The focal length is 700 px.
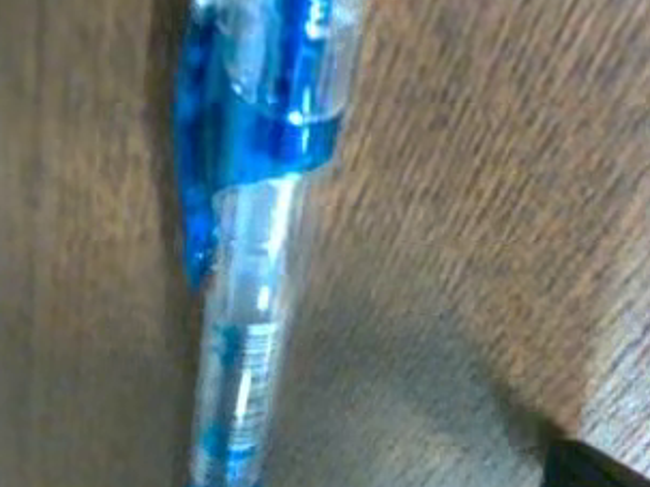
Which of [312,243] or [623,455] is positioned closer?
[312,243]

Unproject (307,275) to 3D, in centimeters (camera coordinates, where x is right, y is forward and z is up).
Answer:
(-0.2, 8.6, -0.4)

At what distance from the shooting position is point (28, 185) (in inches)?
3.14

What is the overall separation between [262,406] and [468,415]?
3.0cm

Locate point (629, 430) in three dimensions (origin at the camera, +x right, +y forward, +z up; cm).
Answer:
(4.0, 9.9, -2.5)

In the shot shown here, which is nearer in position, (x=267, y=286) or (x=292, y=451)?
(x=267, y=286)

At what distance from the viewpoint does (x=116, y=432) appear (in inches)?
4.30

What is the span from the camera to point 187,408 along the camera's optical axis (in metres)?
0.104

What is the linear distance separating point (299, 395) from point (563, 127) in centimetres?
5.1

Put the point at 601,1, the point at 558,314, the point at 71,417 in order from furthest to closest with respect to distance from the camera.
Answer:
the point at 71,417
the point at 558,314
the point at 601,1

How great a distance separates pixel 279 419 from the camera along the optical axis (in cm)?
10.4

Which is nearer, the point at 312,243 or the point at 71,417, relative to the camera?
the point at 312,243

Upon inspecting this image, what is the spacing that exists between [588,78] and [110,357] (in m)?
0.070

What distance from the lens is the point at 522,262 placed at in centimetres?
8.3

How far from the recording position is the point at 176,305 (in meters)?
0.091

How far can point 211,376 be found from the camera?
0.085 metres

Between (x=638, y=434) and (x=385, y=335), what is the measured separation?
0.037 metres

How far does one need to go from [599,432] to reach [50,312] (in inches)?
3.01

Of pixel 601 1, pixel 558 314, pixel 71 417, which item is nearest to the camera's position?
pixel 601 1

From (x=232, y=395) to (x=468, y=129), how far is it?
0.137 ft

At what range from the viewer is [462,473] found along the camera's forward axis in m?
0.108

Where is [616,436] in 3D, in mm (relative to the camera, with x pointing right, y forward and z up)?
(39, 101, -26)

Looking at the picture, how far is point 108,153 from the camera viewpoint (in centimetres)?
7.6
